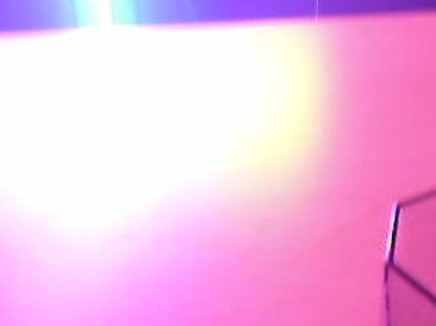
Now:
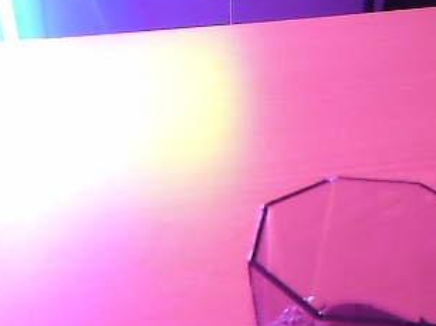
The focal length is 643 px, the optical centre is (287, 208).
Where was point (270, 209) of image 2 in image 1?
[402, 210]
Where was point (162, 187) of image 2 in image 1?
[262, 179]
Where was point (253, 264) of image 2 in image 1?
[390, 264]
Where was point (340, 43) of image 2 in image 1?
out of view
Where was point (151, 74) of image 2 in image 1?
[249, 66]
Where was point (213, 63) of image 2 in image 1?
[311, 57]
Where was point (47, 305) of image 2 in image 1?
[154, 288]
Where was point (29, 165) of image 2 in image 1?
[134, 150]
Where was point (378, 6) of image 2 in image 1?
out of view
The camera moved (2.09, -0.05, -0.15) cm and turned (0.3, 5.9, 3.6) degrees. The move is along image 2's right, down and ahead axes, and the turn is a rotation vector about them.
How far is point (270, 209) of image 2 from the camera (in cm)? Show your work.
Match in image 1: (402, 210)
Lens distortion: small
Without the rotation = (402, 210) rotated by (-0.3, -5.9, -3.6) degrees = (335, 208)
Parallax in x = 335 - 270 = 65 px
Pixels from centre = 335 - 287 = 48 px
Depth = (focal length * move right - pixels from centre * move ahead) / parallax = (643 * 2.09 - 48 * (-0.15)) / 65 = (1343.87 - (-7.2)) / 65 = 1351.07 / 65 = 20.8 cm
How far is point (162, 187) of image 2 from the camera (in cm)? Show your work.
Match in image 1: (262, 179)
Lens distortion: small
Without the rotation = (262, 179) rotated by (-0.3, -5.9, -3.6) degrees = (194, 186)
Parallax in x = 194 - 162 = 32 px
Pixels from centre = 194 - 287 = -93 px
Depth = (focal length * move right - pixels from centre * move ahead) / parallax = (643 * 2.09 - (-93) * (-0.15)) / 32 = (1343.87 - 13.95) / 32 = 1329.92 / 32 = 41.6 cm
